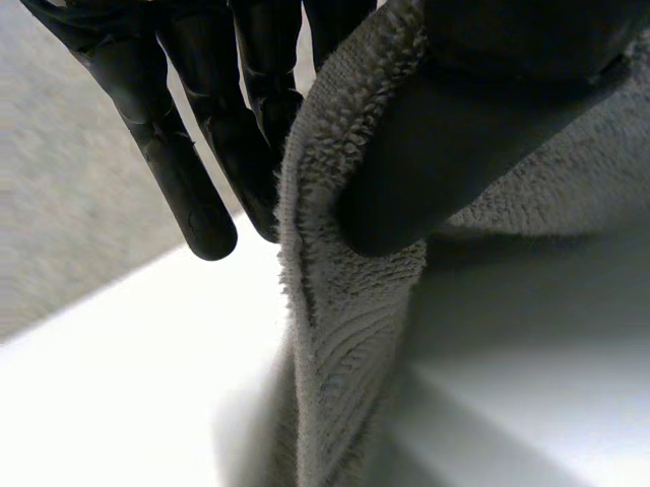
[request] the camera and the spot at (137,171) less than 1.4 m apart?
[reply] Yes.
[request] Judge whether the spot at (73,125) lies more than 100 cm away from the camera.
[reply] No.
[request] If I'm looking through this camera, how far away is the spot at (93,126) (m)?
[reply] I'd estimate 0.551 m.
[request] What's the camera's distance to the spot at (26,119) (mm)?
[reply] 516 mm, roughly.
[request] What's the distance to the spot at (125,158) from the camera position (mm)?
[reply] About 575 mm.
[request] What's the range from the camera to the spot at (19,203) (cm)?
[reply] Roughly 52.6 cm.
